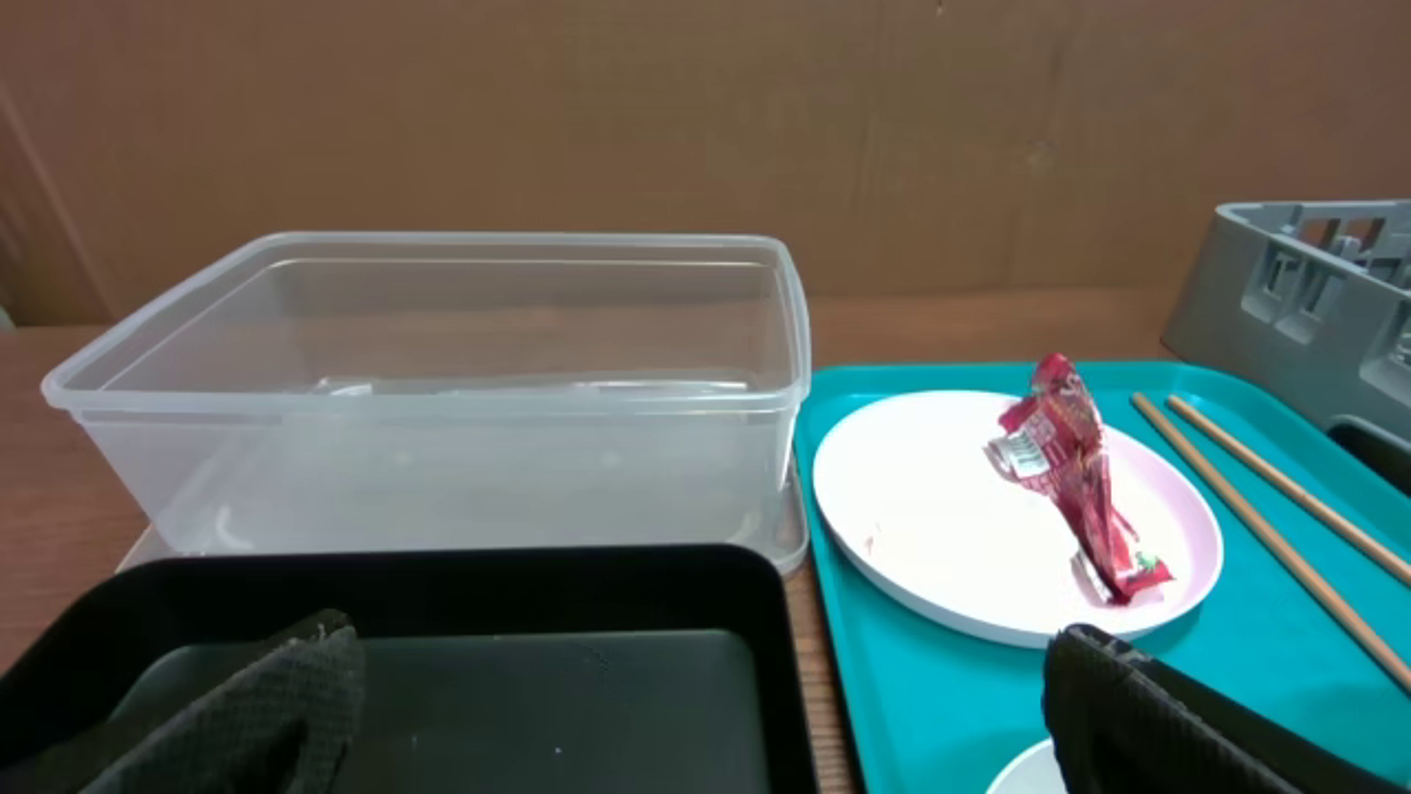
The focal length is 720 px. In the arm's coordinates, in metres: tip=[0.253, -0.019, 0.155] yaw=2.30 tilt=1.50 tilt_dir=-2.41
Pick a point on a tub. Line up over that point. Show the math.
Tub: at (444, 378)
Going straight down, the gripper lands: below the picture
Error right in the picture ~ -0.173 m
Error up in the picture ~ 0.349 m
Picture right, in the arm's axes = (cos(yaw), sin(yaw)) = (cos(2.30), sin(2.30)) = (-0.666, 0.746)
Picture up, in the arm's axes = (-sin(yaw), cos(yaw)) = (-0.746, -0.666)
Move = error right * picture right + error up * picture up = -0.173 * (-0.666, 0.746) + 0.349 * (-0.746, -0.666) = (-0.145, -0.361) m
Goal = tip + move = (0.253, -0.019) + (-0.145, -0.361) = (0.108, -0.380) m
Length of the move = sqrt((-0.145)**2 + (-0.361)**2) = 0.389 m
Lined up before the move (within 0.02 m)? 0.389 >= 0.02, so no
